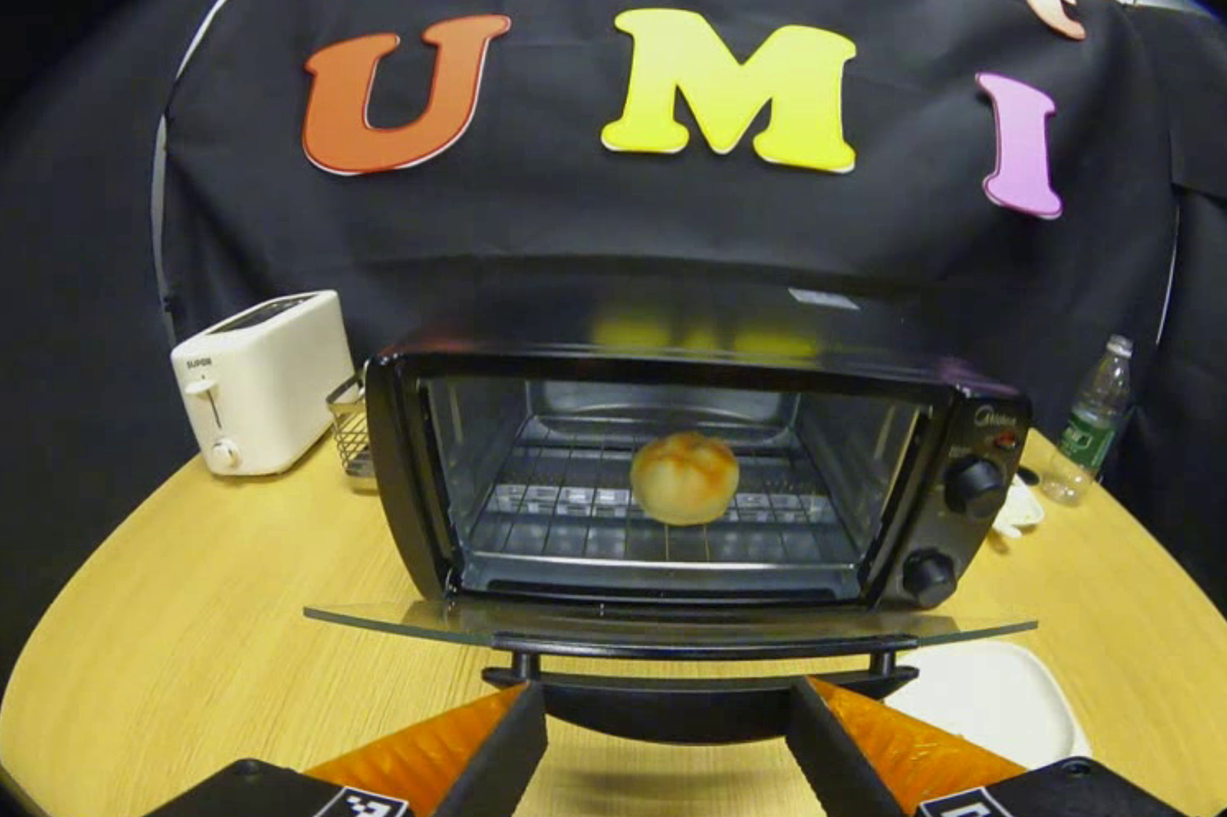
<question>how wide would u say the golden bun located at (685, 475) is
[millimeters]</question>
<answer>about 58 mm</answer>
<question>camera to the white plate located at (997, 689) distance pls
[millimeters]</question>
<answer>about 243 mm</answer>
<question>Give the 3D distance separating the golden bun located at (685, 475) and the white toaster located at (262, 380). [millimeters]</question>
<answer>about 394 mm</answer>
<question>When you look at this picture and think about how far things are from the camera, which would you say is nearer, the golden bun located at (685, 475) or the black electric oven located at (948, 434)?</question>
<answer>the black electric oven</answer>
